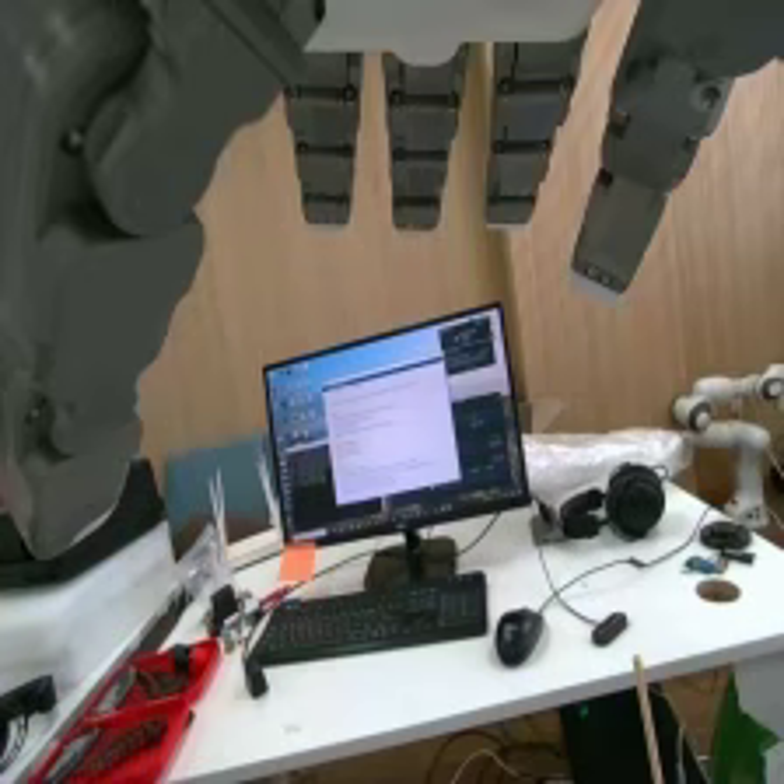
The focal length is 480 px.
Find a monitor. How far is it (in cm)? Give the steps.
Pixel: (411, 428)
Opposite edges: (273, 448), (515, 407)
Span in the image = √((515 - 273)² + (448 - 407)²) = 245 px
Physical span ≈ 52.8 cm
Depth = focal length × physical span / span in the image = 480 × 52.8 / 245 = 103.4 cm
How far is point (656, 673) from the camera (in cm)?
65.5
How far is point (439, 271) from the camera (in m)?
2.58
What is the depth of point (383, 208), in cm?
255.3
